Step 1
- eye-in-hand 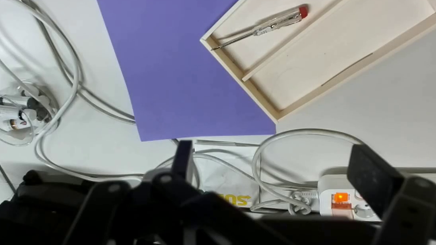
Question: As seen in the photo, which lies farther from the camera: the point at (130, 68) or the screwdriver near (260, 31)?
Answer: The point at (130, 68) sits farther back.

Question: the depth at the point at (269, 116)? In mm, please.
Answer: Maybe 499 millimetres.

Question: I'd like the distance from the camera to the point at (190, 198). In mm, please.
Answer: It's about 98 millimetres away.

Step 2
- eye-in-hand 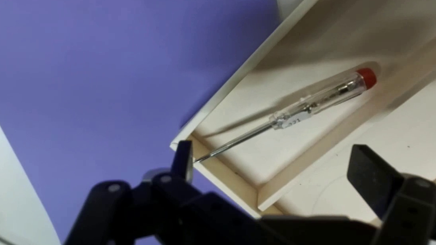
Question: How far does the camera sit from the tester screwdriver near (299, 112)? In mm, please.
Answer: Roughly 211 millimetres from the viewpoint.

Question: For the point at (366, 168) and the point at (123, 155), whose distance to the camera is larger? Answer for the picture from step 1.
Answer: The point at (123, 155) is further.

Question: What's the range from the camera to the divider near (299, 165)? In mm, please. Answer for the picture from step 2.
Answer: Roughly 237 millimetres.

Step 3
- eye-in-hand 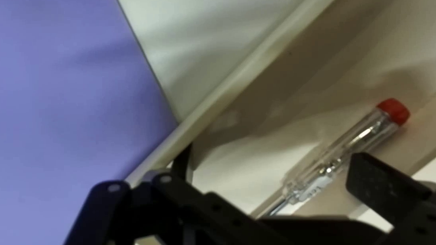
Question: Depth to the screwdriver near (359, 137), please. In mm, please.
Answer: Depth: 159 millimetres.

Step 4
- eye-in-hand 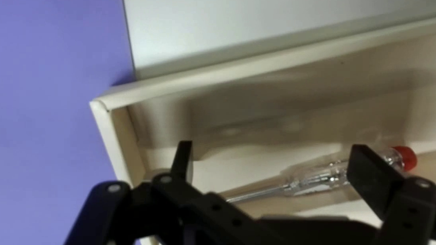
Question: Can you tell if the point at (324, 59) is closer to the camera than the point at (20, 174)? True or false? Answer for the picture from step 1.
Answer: True.

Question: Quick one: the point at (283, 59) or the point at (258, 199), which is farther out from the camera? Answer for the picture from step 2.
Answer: The point at (258, 199) is further.

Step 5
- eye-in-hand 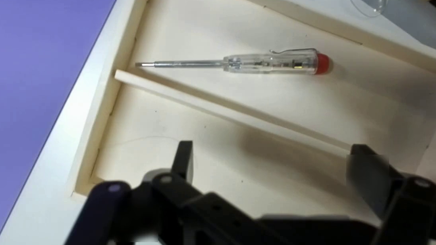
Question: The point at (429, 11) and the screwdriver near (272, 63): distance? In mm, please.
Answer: roughly 137 millimetres

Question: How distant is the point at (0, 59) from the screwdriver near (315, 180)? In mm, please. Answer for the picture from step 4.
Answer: About 189 millimetres.

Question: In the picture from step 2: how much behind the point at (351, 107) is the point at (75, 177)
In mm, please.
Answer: 59 millimetres farther.

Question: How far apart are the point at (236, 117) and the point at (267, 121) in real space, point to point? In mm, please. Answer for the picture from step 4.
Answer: 18 millimetres or so.

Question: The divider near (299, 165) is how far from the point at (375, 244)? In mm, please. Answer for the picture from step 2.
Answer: Around 164 millimetres.

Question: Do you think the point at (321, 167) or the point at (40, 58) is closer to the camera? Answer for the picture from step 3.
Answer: The point at (40, 58) is closer to the camera.

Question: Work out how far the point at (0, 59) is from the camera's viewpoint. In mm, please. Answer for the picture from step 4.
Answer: Its depth is about 150 millimetres.

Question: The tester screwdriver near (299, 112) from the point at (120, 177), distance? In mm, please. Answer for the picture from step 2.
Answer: approx 173 millimetres

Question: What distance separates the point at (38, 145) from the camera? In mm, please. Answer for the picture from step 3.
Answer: Roughly 158 millimetres from the viewpoint.

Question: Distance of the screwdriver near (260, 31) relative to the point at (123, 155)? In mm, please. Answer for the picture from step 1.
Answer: I'd say 395 millimetres.

